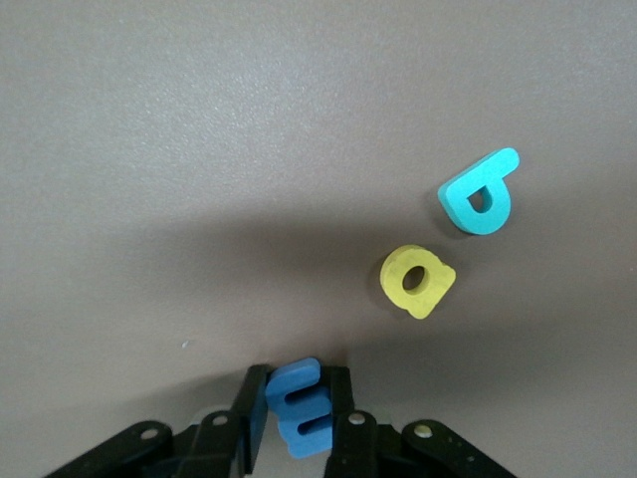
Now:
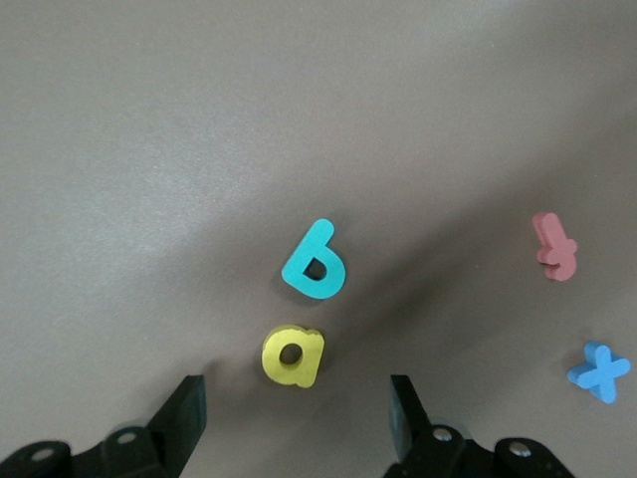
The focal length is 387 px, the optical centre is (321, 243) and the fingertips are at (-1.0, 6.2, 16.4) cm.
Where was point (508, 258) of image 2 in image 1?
out of view
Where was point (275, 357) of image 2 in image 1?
[400, 273]
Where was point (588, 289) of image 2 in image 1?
out of view
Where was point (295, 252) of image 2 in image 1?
[468, 173]
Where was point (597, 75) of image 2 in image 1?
out of view
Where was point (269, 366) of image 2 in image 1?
[390, 281]
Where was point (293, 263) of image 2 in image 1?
[461, 183]
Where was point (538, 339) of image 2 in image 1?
out of view
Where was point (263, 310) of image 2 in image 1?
[403, 221]
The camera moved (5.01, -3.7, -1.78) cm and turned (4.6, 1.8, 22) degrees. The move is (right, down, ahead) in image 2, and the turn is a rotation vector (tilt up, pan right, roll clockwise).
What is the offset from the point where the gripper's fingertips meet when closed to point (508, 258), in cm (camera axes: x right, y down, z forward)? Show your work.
In image 1: out of view, so can't triangulate
Depth by eye: about 18.7 cm
Right of the camera = (x - centre x) * depth / focal length = (508 - 321) * 18.7 / 387 = 9.0 cm
Down from the camera = (y - centre y) * depth / focal length = (258 - 243) * 18.7 / 387 = 0.7 cm
From the fingertips = (right, down, depth) - fingertips = (9.0, 0.7, 18.7) - (-1.0, 6.2, 16.4) = (10.0, -5.5, 2.3) cm
If I closed now, would that point be between the fingertips? no
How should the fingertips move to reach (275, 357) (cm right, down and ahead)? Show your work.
In image 1: (400, 273)
Lens distortion: small
Corrected for the turn = (400, 273) rotated by (-4.6, -1.8, -22) degrees = (400, 274)
Parallax in x = 400 - 275 = 125 px
Pixels from centre = 400 - 321 = 79 px
Depth = (focal length * move right - pixels from centre * move ahead) / parallax = (387 * 5.01 - 79 * (-1.78)) / 125 = (1938.87 - (-140.62)) / 125 = 2079.49 / 125 = 16.6 cm
Right of the camera = (x - centre x) * depth / focal length = (275 - 321) * 16.6 / 387 = -2.0 cm
Down from the camera = (y - centre y) * depth / focal length = (357 - 243) * 16.6 / 387 = 4.9 cm
From the fingertips = (right, down, depth) - fingertips = (-2.0, 4.9, 16.6) - (-1.0, 6.2, 16.4) = (-1.0, -1.3, 0.2) cm
If I closed now, would that point be between the fingertips? maybe
